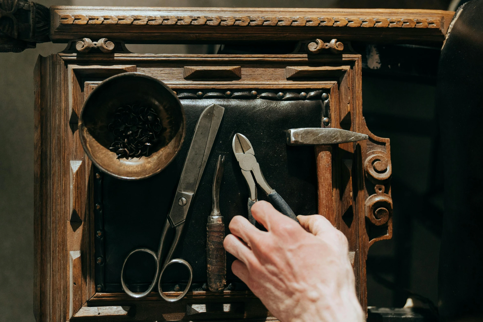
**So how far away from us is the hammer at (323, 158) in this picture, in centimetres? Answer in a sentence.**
From where the picture was taken, the hammer at (323, 158) is about 46.7 centimetres away.

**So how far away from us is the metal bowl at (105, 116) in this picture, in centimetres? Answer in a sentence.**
Seen from the camera, the metal bowl at (105, 116) lies at a depth of 44.0 centimetres.

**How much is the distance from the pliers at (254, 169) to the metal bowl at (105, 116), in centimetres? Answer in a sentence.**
The Euclidean distance from the pliers at (254, 169) to the metal bowl at (105, 116) measures 19.9 centimetres.

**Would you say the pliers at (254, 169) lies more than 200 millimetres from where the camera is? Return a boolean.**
True

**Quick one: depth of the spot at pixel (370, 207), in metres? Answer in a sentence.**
In camera coordinates, the spot at pixel (370, 207) has a depth of 0.488 metres.

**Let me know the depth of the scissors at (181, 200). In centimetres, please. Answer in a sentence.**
Measured from the camera, the scissors at (181, 200) is 46.1 centimetres away.

